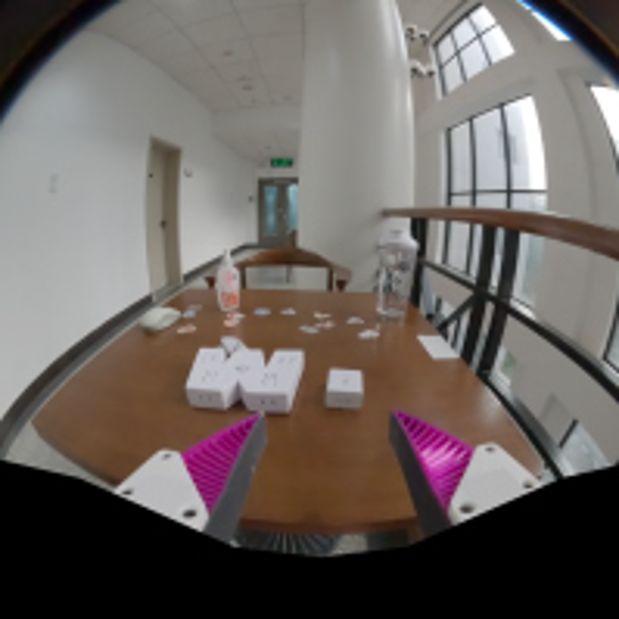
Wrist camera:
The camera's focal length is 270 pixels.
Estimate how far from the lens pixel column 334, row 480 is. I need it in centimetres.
21.8 centimetres

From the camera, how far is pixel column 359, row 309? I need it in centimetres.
67.5 centimetres

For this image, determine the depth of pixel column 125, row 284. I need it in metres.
2.396 metres

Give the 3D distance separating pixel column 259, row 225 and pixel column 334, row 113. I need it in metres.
5.992 metres

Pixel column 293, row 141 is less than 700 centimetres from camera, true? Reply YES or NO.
YES

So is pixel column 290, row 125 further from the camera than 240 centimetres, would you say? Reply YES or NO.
YES

